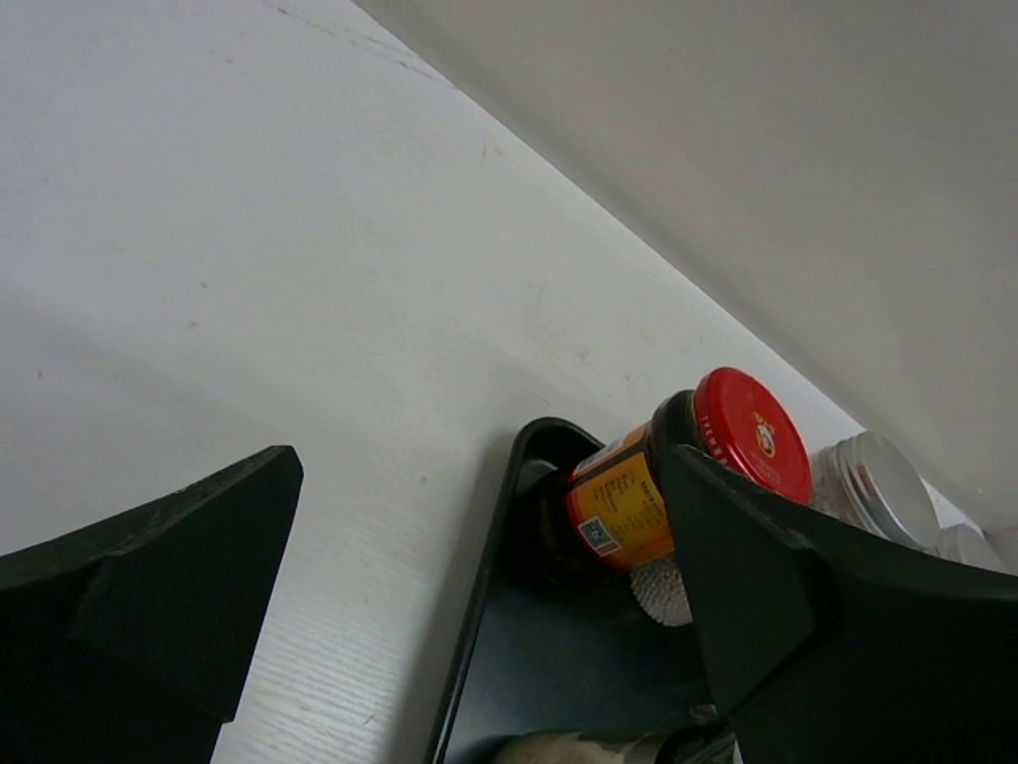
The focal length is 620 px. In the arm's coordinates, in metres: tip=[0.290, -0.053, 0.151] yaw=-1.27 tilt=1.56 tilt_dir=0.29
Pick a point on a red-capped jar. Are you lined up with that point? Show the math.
Red-capped jar: pixel (592, 518)
Where the gripper would land if lowered straight down: (268, 617)
Gap right in the picture ≈ 0.119 m
Gap up in the picture ≈ 0.054 m
Picture right, in the arm's axes = (cos(yaw), sin(yaw)) = (cos(-1.27), sin(-1.27)) = (0.296, -0.955)
Picture up, in the arm's axes = (-sin(yaw), cos(yaw)) = (0.955, 0.296)
Move = gap right · picture right + gap up · picture up = 0.119 · (0.296, -0.955) + 0.054 · (0.955, 0.296) = (0.087, -0.098) m
New position = tip + move = (0.290, -0.053) + (0.087, -0.098) = (0.377, -0.151) m
Length of the move = √(0.087² + (-0.098)²) = 0.131 m
Lined up (within 0.02 m)? 0.131 ≥ 0.02, so no
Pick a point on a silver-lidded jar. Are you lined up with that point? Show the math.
Silver-lidded jar: pixel (867, 486)
Where the gripper would land if lowered straight down: (268, 617)
Gap right in the picture ≈ 0.194 m
Gap up in the picture ≈ 0.053 m
Picture right, in the arm's axes = (cos(yaw), sin(yaw)) = (cos(-1.27), sin(-1.27)) = (0.296, -0.955)
Picture up, in the arm's axes = (-sin(yaw), cos(yaw)) = (0.955, 0.296)
Move = gap right · picture right + gap up · picture up = 0.194 · (0.296, -0.955) + 0.053 · (0.955, 0.296) = (0.108, -0.170) m
New position = tip + move = (0.290, -0.053) + (0.108, -0.170) = (0.398, -0.223) m
Length of the move = √(0.108² + (-0.170)²) = 0.201 m
Lined up (within 0.02 m)? 0.201 ≥ 0.02, so no
